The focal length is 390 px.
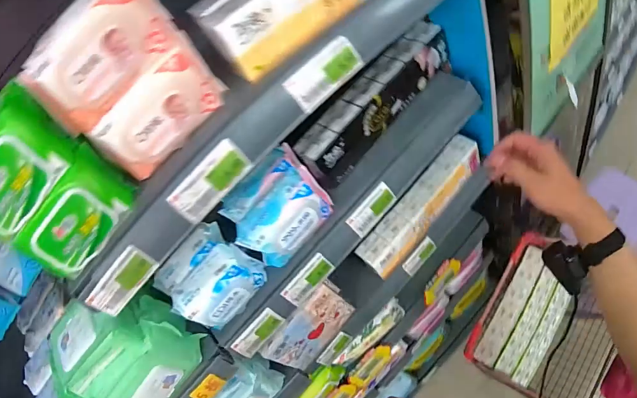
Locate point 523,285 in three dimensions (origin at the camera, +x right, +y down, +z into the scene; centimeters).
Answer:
(47.6, 20.7, 81.2)

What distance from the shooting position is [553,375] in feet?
2.706

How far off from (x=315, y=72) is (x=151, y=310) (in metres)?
0.381

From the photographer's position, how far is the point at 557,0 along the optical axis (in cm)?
49.1

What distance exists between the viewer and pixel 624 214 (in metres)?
0.918

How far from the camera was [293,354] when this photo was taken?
63.2 cm

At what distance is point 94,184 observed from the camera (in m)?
0.319

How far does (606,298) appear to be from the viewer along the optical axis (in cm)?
35.0

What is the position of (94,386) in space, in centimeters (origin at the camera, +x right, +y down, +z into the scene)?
(-32.3, 26.0, 43.8)

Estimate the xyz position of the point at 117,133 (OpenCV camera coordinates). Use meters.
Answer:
(-0.181, -0.057, 0.313)

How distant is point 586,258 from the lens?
0.375 m

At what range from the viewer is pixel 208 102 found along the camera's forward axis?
0.358m

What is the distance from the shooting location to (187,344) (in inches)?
19.39
